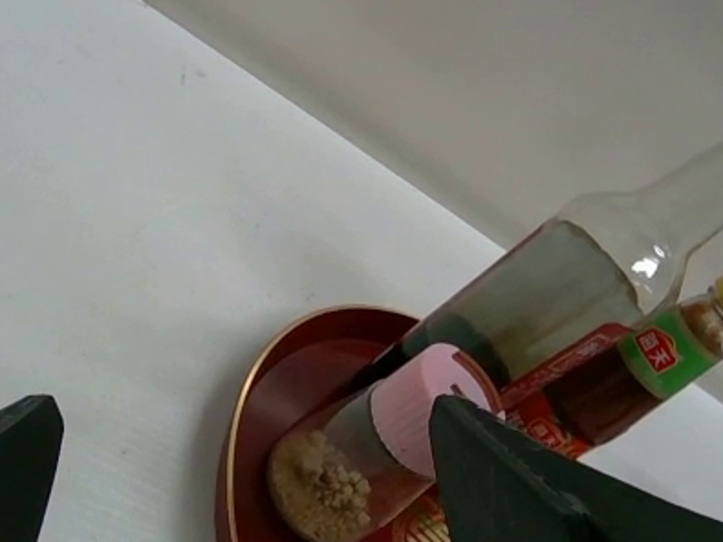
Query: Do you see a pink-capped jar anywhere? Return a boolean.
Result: True
